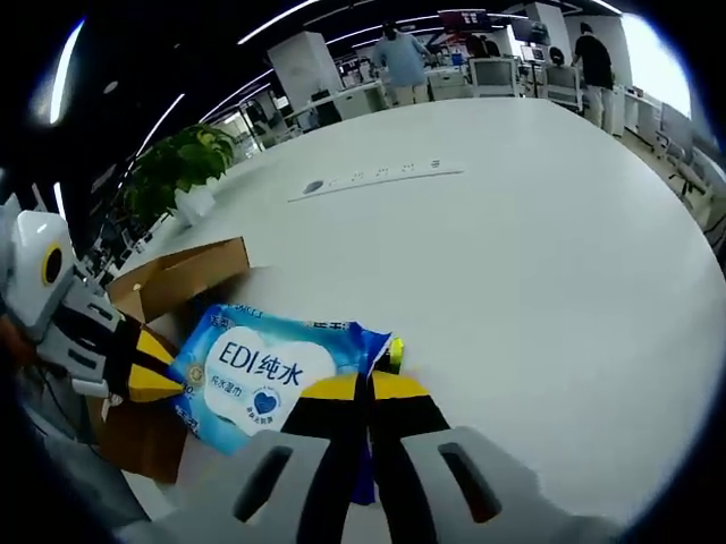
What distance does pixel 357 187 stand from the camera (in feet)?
1.127

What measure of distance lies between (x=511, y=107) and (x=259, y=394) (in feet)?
2.633

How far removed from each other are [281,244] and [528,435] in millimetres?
327

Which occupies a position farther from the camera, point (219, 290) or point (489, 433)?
point (219, 290)

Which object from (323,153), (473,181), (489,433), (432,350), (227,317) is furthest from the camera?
(323,153)

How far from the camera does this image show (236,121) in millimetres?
4762

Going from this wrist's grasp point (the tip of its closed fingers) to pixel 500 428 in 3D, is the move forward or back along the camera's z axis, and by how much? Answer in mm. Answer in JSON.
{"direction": "back", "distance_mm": 28}

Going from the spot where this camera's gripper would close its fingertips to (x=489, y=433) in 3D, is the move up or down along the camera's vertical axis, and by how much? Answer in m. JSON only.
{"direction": "down", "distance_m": 0.042}

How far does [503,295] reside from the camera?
0.522 feet

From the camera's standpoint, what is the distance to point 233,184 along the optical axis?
71.3cm

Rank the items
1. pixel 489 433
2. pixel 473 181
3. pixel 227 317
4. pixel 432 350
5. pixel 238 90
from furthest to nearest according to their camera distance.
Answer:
pixel 238 90, pixel 473 181, pixel 227 317, pixel 432 350, pixel 489 433

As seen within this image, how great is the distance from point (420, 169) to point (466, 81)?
8.418 feet

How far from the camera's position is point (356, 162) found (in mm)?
419

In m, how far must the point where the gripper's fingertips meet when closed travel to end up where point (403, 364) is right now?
0.030

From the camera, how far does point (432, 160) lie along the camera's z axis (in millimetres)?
337

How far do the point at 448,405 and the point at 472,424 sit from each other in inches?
0.81

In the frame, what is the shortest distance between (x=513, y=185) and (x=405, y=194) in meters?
0.140

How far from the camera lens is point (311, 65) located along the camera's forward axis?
3.667 meters

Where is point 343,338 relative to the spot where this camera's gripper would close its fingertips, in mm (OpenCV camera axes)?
(-24, -14, 9)

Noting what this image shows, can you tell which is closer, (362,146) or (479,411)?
(479,411)

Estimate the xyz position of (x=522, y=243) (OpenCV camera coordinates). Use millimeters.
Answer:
(143, -22, 182)

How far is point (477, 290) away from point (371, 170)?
0.281 m

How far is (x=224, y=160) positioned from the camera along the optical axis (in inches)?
21.19

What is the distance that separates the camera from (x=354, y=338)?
0.134 metres

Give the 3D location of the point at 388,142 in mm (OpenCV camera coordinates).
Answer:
(51, -265, 455)

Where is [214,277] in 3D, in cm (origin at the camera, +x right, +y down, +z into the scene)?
(-15.8, 1.0, 21.8)

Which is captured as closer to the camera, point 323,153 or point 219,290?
point 219,290
